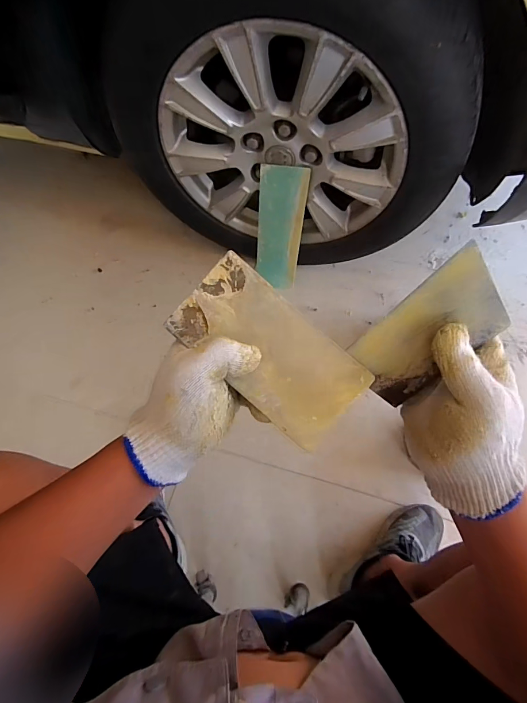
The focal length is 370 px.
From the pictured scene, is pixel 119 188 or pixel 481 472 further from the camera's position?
pixel 119 188

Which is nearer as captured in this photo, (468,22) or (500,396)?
(500,396)

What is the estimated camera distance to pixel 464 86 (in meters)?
0.52

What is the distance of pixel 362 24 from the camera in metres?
0.48

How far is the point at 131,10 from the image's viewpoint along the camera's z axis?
22.08 inches

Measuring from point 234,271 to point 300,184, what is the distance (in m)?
0.54

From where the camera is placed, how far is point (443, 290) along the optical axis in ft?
0.89

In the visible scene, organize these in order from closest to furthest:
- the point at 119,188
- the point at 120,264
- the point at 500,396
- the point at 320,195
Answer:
the point at 500,396 < the point at 320,195 < the point at 120,264 < the point at 119,188

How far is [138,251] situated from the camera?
1034mm

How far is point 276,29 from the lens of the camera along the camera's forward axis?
513 millimetres

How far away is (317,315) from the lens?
986 mm

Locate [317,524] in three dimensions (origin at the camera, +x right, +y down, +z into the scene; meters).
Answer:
(0.119, 0.379, 0.804)

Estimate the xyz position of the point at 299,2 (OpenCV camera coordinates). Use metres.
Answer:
(0.046, -0.444, 0.468)

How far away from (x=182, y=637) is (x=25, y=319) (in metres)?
0.88

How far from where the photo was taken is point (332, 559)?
77.3cm

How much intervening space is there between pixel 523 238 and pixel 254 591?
1.20 meters

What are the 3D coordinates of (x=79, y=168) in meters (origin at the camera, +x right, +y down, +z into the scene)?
(-0.553, -0.550, 1.112)

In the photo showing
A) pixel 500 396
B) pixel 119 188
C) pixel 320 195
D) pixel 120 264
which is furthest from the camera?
pixel 119 188

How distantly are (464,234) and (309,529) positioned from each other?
3.003ft

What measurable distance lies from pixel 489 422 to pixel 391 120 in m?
0.55

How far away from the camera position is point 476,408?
26.4cm

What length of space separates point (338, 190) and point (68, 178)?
817 millimetres

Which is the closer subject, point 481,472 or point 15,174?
point 481,472
